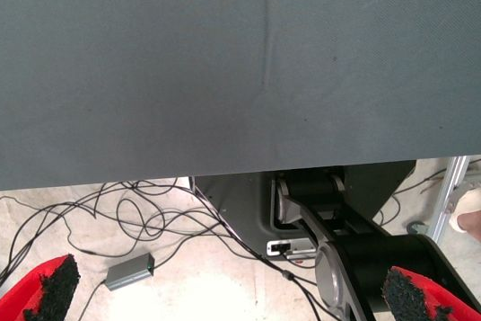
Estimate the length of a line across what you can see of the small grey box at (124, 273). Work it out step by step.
Physical span ≈ 21.5 cm
Edges: (105, 280), (153, 263)
Apparent span = sqrt((153 - 105)^2 + (280 - 263)^2) = 51 px
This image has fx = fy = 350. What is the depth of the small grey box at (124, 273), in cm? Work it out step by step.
Depth = focal length * physical span / apparent span = 350 * 21.5 / 51 = 147.5 cm
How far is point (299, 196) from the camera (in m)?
0.883
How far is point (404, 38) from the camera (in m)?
0.230
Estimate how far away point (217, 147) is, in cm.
26.5
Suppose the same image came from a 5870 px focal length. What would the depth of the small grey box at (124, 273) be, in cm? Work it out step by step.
Depth = focal length * physical span / apparent span = 5870 * 21.5 / 51 = 2474.6 cm
